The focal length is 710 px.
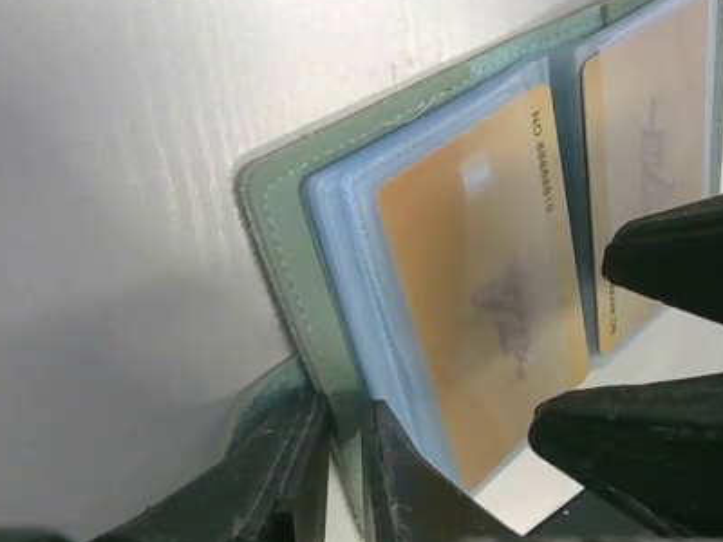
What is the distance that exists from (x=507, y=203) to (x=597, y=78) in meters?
0.038

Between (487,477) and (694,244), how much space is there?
7.7cm

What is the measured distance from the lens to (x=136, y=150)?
0.115m

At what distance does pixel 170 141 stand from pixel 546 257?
9.4cm

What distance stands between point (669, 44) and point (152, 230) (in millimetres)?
140

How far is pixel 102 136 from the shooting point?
0.365 feet

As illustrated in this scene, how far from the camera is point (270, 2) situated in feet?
0.405

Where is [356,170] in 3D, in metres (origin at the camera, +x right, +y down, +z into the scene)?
(-0.001, -0.018, 0.131)

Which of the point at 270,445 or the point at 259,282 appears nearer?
the point at 270,445

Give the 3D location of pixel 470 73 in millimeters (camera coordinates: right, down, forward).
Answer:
(23, -41, 150)

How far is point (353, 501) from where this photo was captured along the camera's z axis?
0.530 ft

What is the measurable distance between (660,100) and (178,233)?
133 millimetres

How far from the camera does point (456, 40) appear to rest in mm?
151

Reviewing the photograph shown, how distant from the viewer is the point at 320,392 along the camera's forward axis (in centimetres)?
14.3

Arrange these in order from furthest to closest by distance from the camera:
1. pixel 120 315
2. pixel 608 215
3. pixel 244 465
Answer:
pixel 608 215
pixel 120 315
pixel 244 465

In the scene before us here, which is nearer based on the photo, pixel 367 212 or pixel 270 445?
pixel 270 445

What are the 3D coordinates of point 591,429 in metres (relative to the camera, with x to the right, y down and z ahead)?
(0.037, 0.026, 0.113)

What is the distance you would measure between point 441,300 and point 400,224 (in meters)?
0.022

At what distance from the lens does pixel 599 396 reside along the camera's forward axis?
112 mm

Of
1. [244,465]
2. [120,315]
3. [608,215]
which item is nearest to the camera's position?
[244,465]

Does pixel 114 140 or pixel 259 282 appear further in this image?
pixel 259 282

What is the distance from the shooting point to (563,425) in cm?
11.7

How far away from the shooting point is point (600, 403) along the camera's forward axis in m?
0.111
